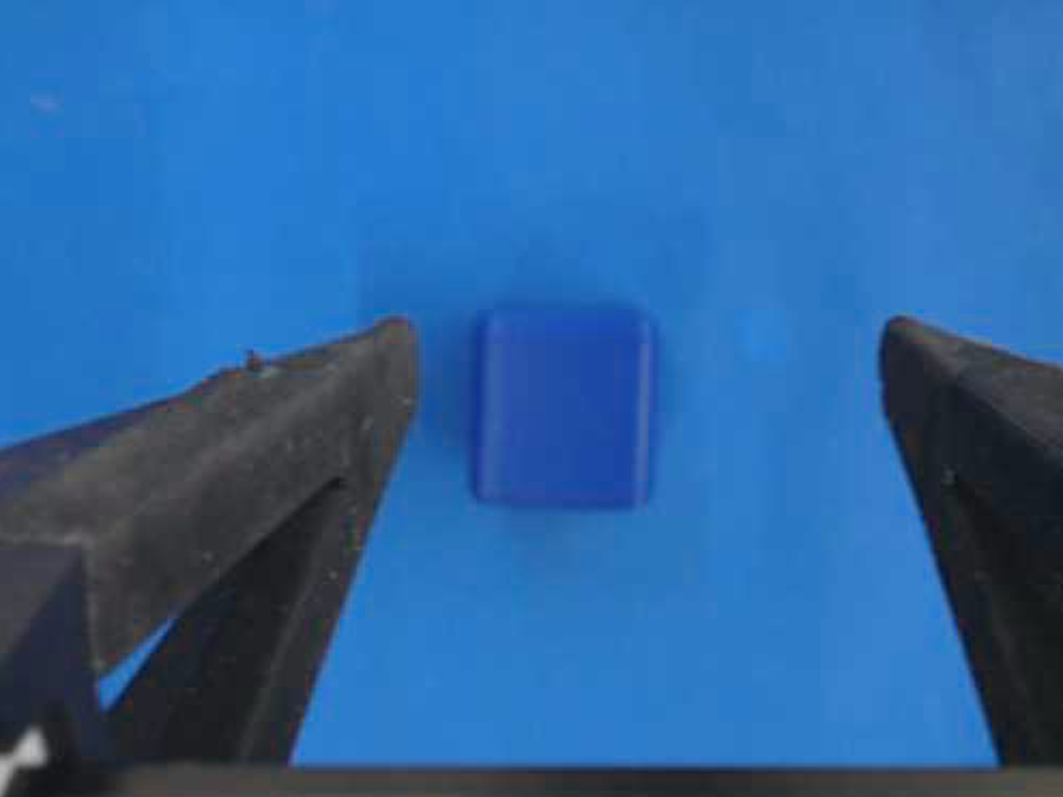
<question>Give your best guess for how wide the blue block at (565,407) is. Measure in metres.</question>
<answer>0.038</answer>
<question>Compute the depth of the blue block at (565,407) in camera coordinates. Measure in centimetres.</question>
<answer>28.9</answer>
